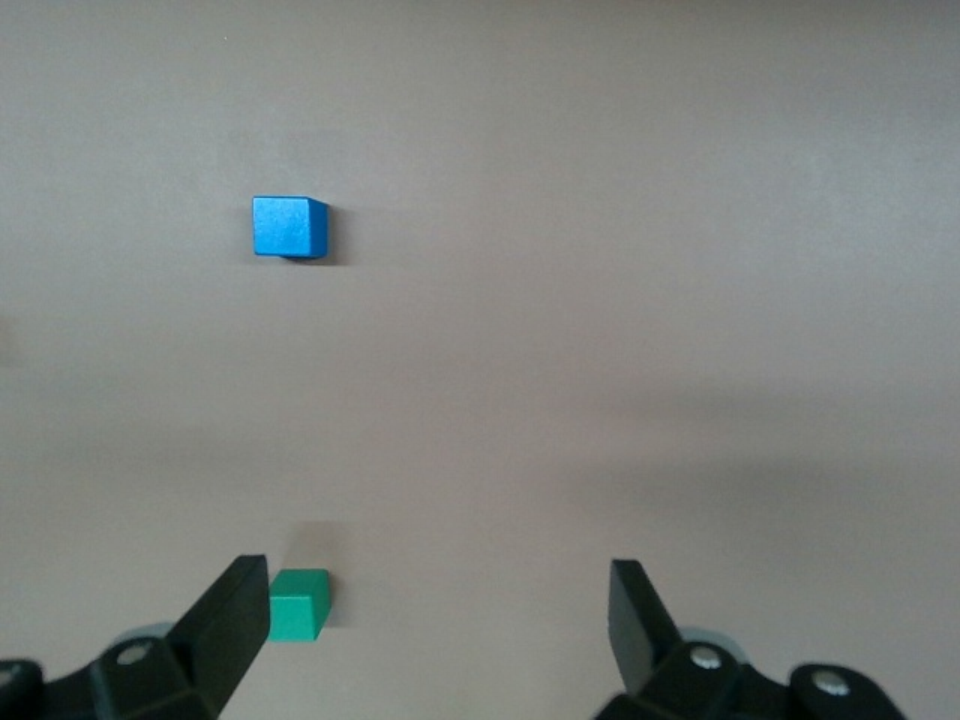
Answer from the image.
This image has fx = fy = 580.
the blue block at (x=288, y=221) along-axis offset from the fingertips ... 33.5 cm
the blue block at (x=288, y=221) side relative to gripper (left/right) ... Left
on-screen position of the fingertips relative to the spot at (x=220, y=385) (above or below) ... Below
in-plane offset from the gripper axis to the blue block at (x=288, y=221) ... 14.7 cm left, then 13.9 cm up
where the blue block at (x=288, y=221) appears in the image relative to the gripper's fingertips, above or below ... Above
